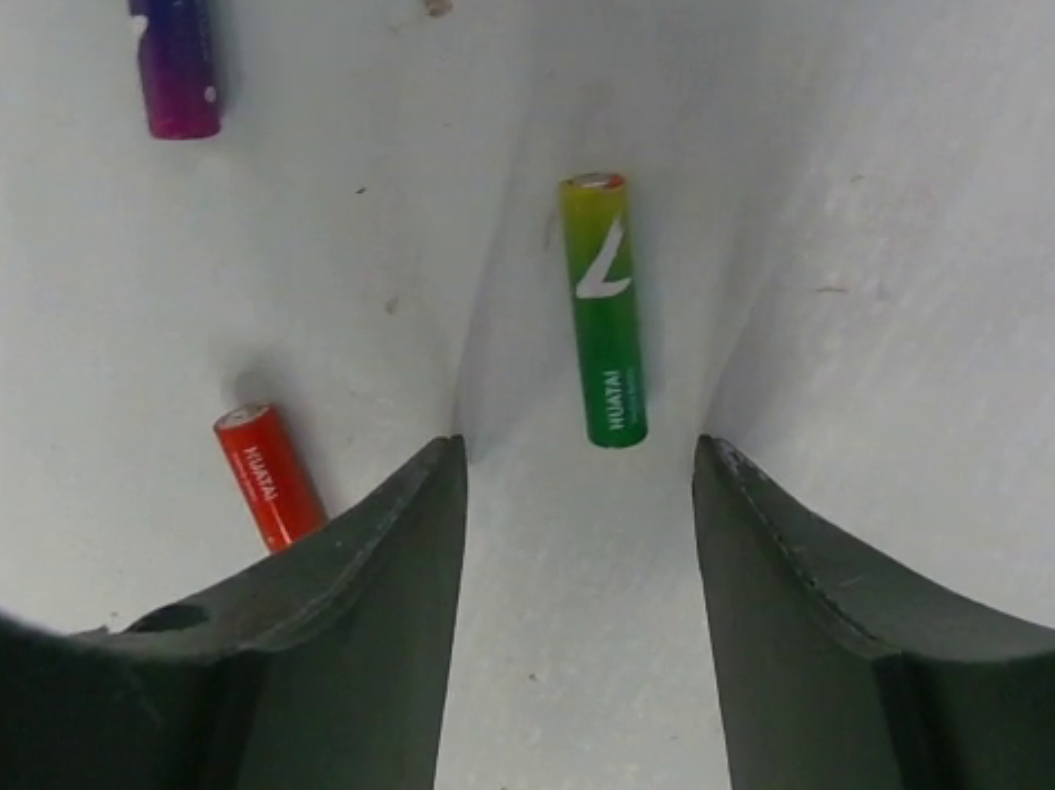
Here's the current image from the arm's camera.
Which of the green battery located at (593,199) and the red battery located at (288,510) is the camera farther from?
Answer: red battery
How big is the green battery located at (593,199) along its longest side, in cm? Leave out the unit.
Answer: 4.4
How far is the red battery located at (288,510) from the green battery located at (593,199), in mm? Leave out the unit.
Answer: 77
